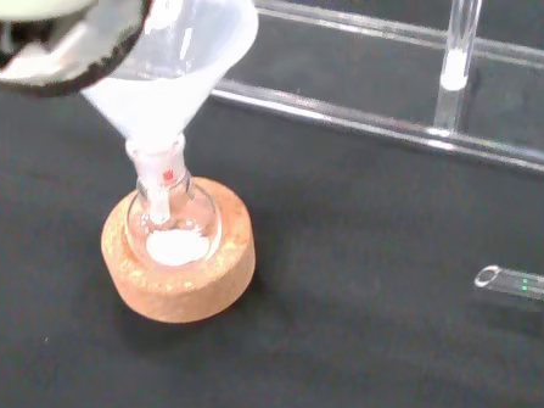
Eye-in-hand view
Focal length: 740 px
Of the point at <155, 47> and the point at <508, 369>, the point at <155, 47> is higher.
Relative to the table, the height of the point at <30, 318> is 0.0 inches.
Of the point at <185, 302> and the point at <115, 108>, the point at <115, 108> is higher.
